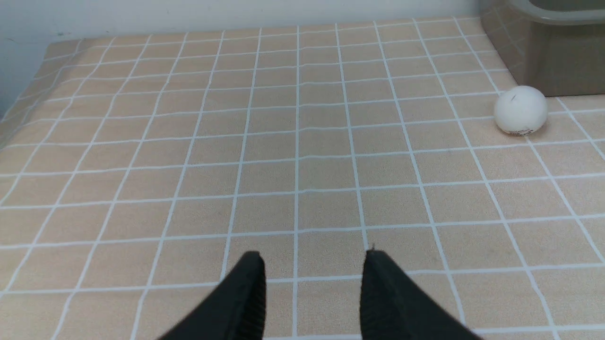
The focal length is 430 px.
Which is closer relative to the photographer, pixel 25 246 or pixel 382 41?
pixel 25 246

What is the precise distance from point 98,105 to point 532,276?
1.348ft

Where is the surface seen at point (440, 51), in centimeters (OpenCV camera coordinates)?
(14.9, -13.6, 46.9)

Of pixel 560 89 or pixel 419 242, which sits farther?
pixel 560 89

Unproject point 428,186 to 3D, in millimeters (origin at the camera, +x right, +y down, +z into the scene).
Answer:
(94, 8, 324)

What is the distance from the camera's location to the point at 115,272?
284 mm

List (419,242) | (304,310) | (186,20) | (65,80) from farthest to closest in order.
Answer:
(186,20), (65,80), (419,242), (304,310)

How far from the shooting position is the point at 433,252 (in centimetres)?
28.0

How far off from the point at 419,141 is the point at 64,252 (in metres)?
0.28

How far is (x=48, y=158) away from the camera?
1.235ft

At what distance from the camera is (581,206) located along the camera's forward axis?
0.985ft

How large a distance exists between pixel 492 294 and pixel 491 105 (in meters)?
0.20

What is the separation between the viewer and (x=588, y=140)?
0.35 m

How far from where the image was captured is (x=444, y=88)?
416 millimetres

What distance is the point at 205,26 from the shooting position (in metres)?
0.56

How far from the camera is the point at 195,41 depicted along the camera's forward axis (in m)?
0.52

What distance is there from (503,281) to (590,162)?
0.14 metres

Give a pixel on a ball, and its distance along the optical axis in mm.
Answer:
(520, 110), 340 mm
